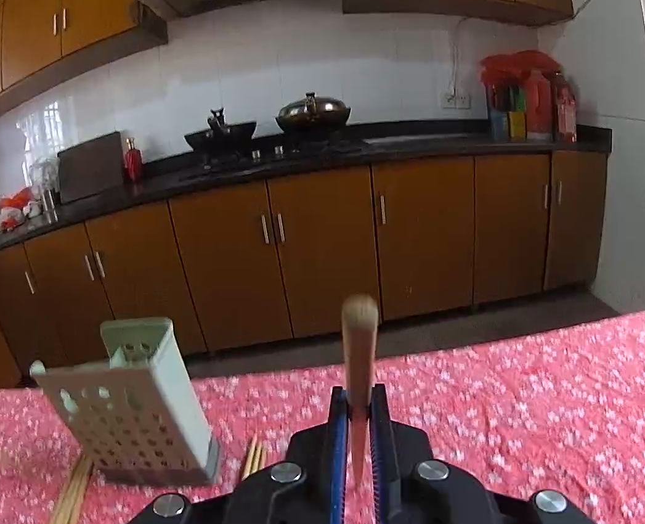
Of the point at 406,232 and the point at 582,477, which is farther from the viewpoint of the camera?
the point at 406,232

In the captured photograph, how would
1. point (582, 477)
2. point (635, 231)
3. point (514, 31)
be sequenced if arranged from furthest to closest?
point (514, 31)
point (635, 231)
point (582, 477)

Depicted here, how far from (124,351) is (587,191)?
6.039ft

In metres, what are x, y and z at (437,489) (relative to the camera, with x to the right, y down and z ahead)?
(0.023, 0.046, 0.065)

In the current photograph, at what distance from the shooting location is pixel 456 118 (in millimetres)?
1846

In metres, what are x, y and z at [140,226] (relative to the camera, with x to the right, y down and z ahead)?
(-0.697, -0.148, 1.340)

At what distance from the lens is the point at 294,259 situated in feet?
4.76

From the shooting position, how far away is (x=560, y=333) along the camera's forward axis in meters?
0.43

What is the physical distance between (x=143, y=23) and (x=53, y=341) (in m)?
1.49

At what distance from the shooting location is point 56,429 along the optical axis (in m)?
0.36

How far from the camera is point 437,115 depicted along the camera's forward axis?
6.027ft

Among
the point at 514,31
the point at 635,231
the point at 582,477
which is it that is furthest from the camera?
the point at 514,31

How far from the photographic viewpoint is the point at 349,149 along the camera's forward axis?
146.1 cm

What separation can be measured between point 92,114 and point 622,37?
260.2 centimetres

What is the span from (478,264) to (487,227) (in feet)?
0.54

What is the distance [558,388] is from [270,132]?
5.711ft

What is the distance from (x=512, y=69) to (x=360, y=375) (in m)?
2.00

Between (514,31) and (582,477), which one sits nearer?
(582,477)

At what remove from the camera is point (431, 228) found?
57.17 inches

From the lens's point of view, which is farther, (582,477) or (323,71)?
(323,71)

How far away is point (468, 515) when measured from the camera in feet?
0.18

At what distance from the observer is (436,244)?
1.48m

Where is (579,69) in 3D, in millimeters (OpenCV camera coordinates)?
(1263, -1035, 1436)
